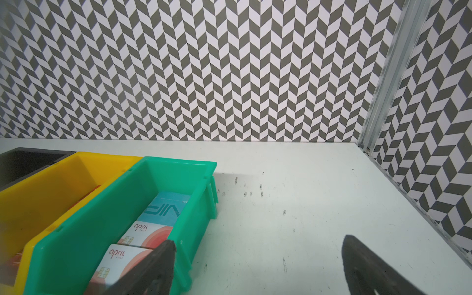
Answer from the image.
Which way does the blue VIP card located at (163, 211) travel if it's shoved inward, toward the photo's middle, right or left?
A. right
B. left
A
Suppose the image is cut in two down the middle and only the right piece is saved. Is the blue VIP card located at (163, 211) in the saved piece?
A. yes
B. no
B
